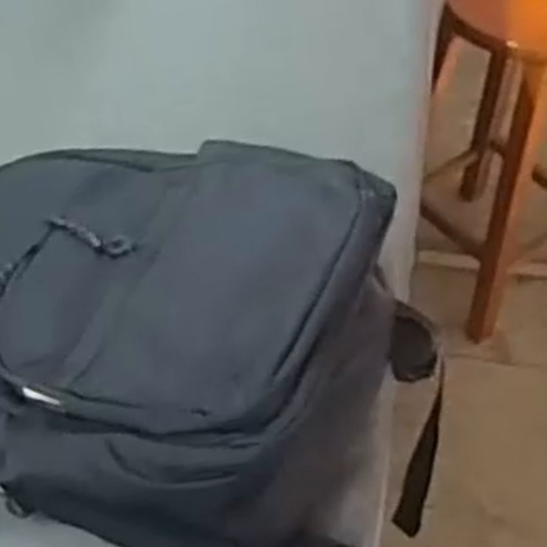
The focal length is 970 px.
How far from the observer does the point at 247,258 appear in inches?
27.34

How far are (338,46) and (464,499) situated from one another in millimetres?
912

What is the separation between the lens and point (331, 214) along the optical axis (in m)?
0.70

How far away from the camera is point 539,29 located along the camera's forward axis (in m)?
1.49

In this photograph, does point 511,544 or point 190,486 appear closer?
point 190,486

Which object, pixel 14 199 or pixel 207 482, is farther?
pixel 14 199

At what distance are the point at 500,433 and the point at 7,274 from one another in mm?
1135

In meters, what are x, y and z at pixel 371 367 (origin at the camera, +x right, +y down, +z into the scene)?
(0.071, 0.068, 0.711)

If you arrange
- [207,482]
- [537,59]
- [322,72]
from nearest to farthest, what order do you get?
[207,482] < [322,72] < [537,59]

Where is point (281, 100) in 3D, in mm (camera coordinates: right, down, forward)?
(7, -160, 905)

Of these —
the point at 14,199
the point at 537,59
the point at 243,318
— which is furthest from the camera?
the point at 537,59

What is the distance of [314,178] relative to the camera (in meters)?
0.73

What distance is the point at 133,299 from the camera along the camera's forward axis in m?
0.70

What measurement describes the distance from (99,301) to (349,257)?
0.19 meters

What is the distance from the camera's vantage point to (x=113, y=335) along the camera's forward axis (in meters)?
0.67

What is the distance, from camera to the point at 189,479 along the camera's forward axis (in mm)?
570

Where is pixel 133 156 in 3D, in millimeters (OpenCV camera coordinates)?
(-119, -100, 831)

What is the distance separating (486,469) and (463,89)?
85.8 cm

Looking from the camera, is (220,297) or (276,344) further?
(220,297)

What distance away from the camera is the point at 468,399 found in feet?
5.66

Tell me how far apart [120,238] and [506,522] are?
1.04 m

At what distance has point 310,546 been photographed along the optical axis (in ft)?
2.10

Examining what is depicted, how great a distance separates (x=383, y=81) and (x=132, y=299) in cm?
37.7
